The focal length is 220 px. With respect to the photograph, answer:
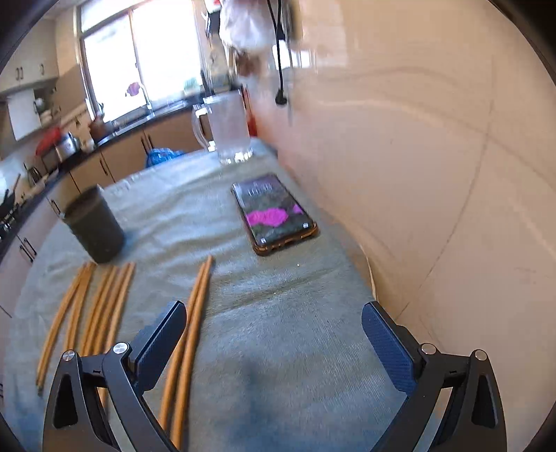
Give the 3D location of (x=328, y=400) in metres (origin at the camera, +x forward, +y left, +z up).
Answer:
(0.119, -0.039, -0.131)

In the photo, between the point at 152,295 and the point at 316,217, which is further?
the point at 316,217

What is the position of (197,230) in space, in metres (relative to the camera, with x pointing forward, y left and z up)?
(0.288, 0.113, -0.005)

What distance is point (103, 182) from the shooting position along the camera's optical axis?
3.925 feet

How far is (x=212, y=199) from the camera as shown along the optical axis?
344 mm

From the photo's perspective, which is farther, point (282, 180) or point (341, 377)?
point (282, 180)

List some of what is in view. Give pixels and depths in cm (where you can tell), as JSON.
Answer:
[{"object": "wall", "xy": [436, 173], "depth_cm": 20.6}, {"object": "holder", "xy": [94, 226], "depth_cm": 22.6}, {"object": "phone", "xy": [275, 212], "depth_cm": 28.4}, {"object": "clear glass pitcher", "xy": [227, 130]}]

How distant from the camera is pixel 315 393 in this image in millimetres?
125

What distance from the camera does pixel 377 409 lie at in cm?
10.5

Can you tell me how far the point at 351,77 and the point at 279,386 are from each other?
1.402 feet

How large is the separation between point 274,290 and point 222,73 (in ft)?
5.932

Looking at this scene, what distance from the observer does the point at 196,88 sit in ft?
4.949

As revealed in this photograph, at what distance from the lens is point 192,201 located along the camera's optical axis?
1.141 feet

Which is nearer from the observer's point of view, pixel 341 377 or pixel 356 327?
pixel 341 377

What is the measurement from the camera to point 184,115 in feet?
3.881

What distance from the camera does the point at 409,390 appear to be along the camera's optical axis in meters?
0.050

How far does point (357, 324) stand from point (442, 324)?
0.666 feet

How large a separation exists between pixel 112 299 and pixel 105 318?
0.028 metres
